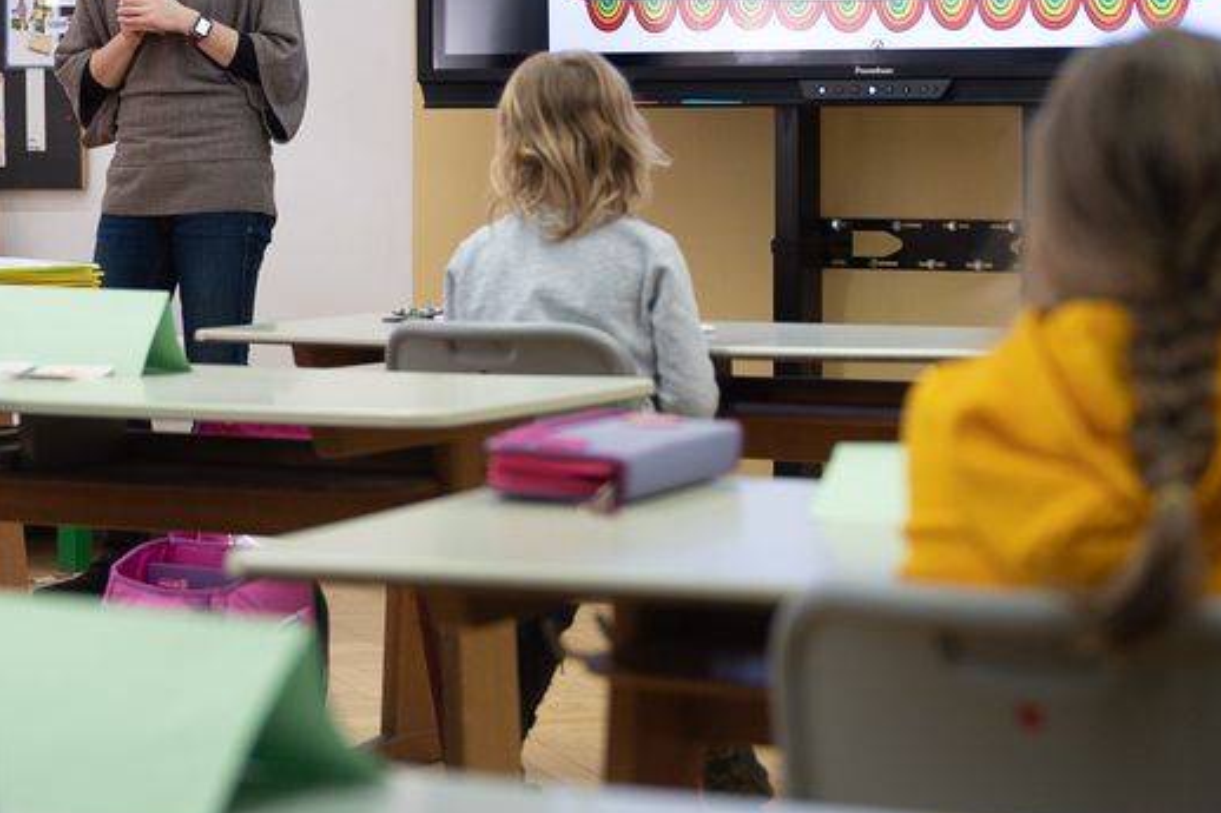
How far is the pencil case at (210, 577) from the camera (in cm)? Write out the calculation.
Edge pixels: (109, 572), (318, 591)
Actual span ≈ 30.2 cm
Span in the image = √((318 − 109)² + (591 − 572)²) = 210 px
Focal length ≈ 2470 px
Depth = focal length × actual span / span in the image = 2470 × 30.2 / 210 = 355.2 cm
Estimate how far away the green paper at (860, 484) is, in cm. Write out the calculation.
Edge pixels: (813, 500), (907, 500)
Actual span ≈ 6.6 cm
Span in the image = 907 − 813 = 94 px
Depth = focal length × actual span / span in the image = 2470 × 6.6 / 94 = 173.4 cm
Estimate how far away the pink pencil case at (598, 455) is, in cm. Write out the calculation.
Edge pixels: (486, 471), (740, 453)
Actual span ≈ 18.4 cm
Span in the image = √((740 − 486)² + (471 − 453)²) = 255 px
Depth = focal length × actual span / span in the image = 2470 × 18.4 / 255 = 178.2 cm
